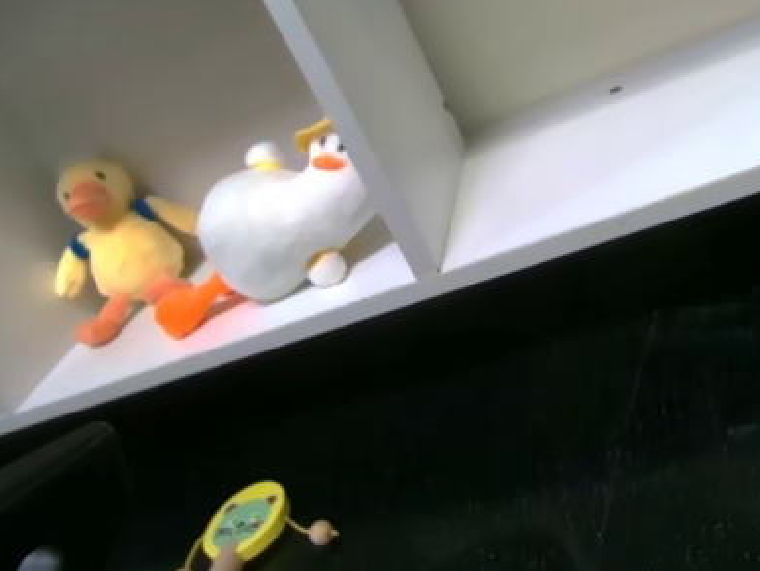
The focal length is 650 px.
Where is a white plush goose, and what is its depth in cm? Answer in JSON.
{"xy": [274, 223], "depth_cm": 35.0}
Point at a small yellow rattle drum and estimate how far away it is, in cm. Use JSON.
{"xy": [245, 524], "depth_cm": 34.8}
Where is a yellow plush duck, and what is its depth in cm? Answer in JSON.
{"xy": [113, 249], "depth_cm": 46.3}
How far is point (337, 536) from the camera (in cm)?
32.7
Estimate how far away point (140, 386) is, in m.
0.39
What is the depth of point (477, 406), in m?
0.36
